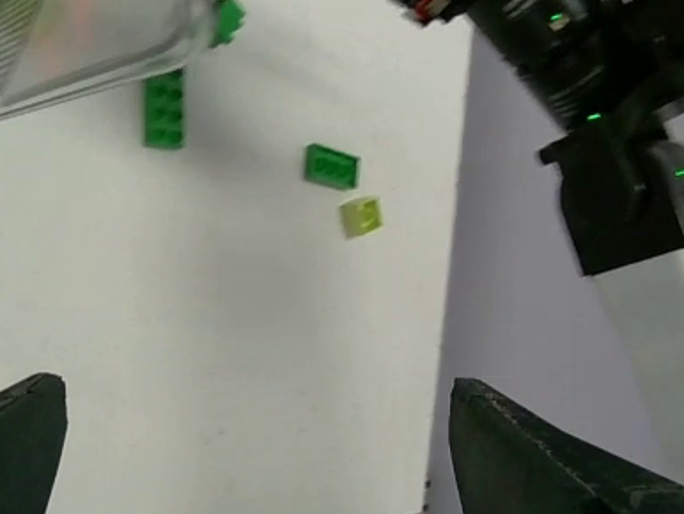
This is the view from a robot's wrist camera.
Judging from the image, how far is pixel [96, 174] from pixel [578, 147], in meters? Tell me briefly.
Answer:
Straight-line distance, pixel [96, 174] to pixel [578, 147]: 0.320m.
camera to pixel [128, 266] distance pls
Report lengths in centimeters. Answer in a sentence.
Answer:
Pixel [128, 266] is at a depth of 51.2cm.
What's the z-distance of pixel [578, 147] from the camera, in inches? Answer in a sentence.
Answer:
In this image, the depth of pixel [578, 147] is roughly 14.3in.
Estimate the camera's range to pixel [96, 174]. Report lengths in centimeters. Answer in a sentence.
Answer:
Pixel [96, 174] lies at roughly 49.1cm from the camera.
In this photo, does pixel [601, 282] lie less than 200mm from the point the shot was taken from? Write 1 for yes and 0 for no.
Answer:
0
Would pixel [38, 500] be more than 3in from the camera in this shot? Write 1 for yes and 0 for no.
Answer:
1
